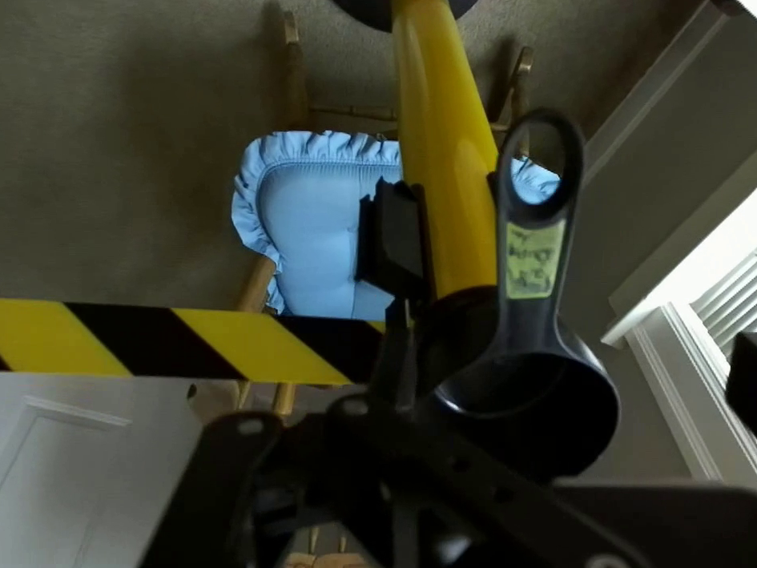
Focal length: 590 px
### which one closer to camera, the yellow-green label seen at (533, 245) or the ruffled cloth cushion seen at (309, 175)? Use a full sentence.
Weighing the yellow-green label seen at (533, 245) against the ruffled cloth cushion seen at (309, 175) for camera distance, the nearer is the yellow-green label.

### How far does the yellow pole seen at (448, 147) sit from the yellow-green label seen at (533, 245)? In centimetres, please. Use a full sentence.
A string stretched from the yellow-green label seen at (533, 245) to the yellow pole seen at (448, 147) would measure 16.1 cm.

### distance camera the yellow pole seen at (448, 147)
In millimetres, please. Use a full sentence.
The distance from the camera to the yellow pole seen at (448, 147) is 324 mm.

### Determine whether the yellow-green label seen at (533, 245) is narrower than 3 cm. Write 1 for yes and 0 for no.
1

